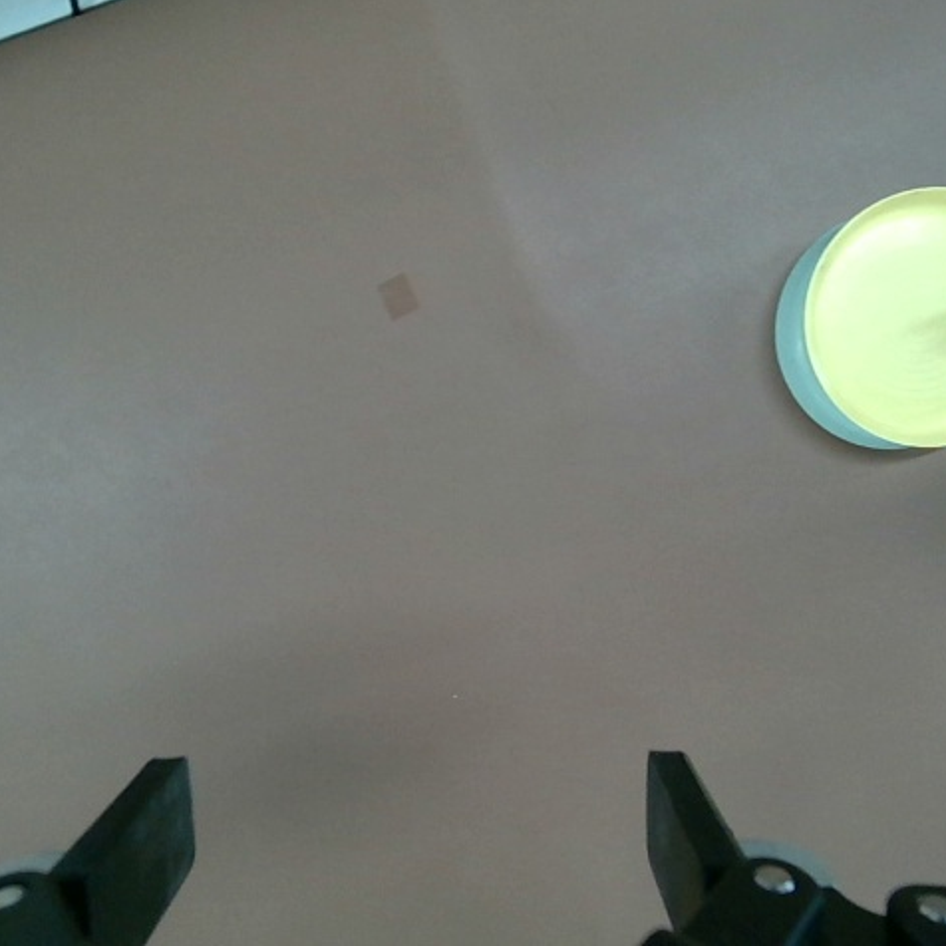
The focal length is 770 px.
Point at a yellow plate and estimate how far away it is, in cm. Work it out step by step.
Position in the image: (927, 289)
Endpoints: (933, 189), (933, 446)
Size in the image = 446 - 189 = 257 px
Real size ≈ 18.2 cm
Distance = focal length · real size / size in the image = 770 · 18.2 / 257 = 54.5 cm
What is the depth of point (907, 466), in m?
0.591
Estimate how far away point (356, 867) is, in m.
0.626
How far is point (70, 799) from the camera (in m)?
0.630
